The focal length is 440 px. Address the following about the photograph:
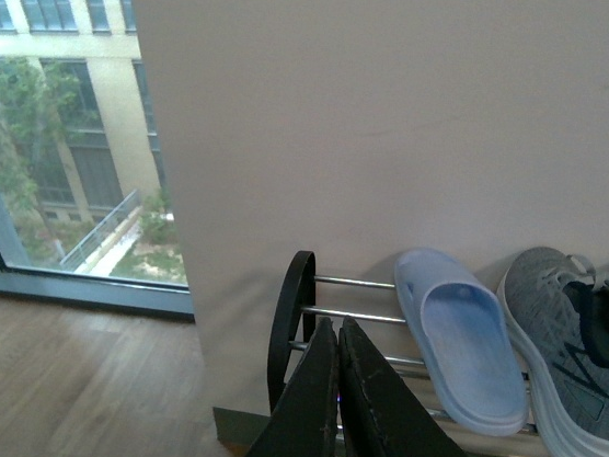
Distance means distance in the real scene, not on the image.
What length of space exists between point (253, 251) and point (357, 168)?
0.189m

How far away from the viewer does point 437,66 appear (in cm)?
44.1

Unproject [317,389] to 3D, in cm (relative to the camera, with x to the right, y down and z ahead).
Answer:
(0.2, 2.7, 7.3)

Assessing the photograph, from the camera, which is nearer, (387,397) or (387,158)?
(387,397)

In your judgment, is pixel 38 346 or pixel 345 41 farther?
pixel 38 346

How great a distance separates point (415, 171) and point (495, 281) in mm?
183

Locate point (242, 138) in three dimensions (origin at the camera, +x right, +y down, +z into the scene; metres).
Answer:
(-0.073, -0.106, 0.518)

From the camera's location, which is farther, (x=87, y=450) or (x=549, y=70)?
(x=87, y=450)

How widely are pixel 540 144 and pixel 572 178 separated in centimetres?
5.6

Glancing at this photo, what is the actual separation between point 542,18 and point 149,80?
0.411m

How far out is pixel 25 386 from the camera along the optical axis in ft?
3.467

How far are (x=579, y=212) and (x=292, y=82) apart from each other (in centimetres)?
35.4

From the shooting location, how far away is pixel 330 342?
0.282 feet

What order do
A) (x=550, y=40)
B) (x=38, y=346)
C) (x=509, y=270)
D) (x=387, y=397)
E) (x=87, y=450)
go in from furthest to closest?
(x=38, y=346) → (x=87, y=450) → (x=509, y=270) → (x=550, y=40) → (x=387, y=397)

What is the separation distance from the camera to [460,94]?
17.74 inches

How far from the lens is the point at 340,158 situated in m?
0.509

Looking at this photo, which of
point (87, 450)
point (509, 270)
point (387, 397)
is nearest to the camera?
point (387, 397)

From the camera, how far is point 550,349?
37.7 centimetres

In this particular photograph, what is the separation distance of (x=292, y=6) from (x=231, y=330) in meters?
0.478

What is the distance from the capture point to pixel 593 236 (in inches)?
19.82

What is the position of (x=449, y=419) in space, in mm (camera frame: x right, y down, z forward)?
(140, 184, 418)

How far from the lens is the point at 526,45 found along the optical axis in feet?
1.371

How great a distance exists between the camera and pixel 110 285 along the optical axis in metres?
1.330
